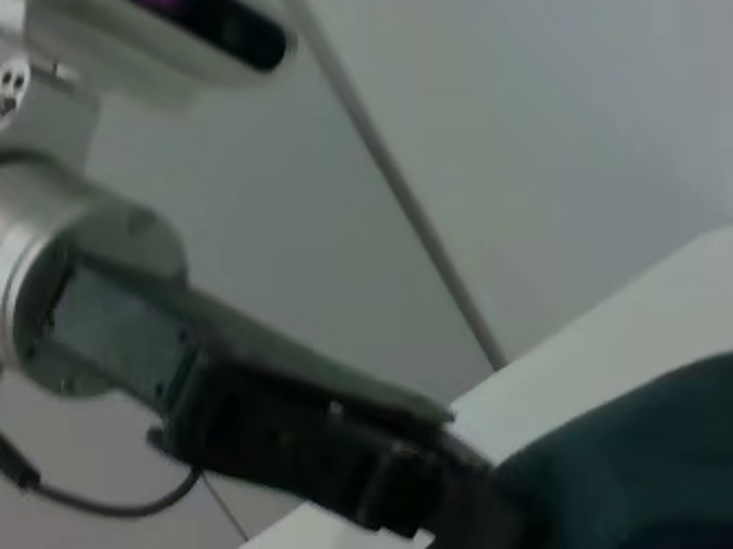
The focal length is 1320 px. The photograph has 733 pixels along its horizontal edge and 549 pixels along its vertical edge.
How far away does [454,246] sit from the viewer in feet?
4.118

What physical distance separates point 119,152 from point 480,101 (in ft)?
1.530

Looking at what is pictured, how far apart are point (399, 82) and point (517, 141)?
194 millimetres

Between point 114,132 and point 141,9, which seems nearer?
point 141,9

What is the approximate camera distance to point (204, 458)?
292 mm

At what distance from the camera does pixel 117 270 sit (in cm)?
33.1

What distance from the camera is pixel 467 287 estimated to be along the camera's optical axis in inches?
51.70

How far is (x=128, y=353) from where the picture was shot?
31.2 centimetres

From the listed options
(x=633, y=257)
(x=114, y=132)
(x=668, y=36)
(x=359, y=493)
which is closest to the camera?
(x=359, y=493)

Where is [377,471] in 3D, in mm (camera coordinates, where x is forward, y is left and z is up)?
(287, -2, -43)

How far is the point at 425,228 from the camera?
132.3 cm

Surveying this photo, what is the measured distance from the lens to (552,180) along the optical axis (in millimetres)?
908

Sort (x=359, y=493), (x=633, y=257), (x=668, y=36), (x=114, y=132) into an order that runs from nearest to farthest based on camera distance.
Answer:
(x=359, y=493) < (x=668, y=36) < (x=633, y=257) < (x=114, y=132)

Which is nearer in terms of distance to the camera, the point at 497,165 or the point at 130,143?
the point at 497,165

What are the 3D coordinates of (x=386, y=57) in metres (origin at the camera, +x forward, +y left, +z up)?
(1.071, -0.016, 0.175)

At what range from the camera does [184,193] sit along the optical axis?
1.302m

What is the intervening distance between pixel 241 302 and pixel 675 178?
67.7 cm

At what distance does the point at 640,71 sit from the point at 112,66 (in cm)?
40.4

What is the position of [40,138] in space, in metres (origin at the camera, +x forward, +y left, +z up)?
(0.367, 0.090, 0.038)

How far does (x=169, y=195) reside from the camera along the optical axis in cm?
130.0

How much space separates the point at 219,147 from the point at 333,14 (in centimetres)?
21.8

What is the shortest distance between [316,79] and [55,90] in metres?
0.933

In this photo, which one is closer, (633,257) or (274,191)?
(633,257)
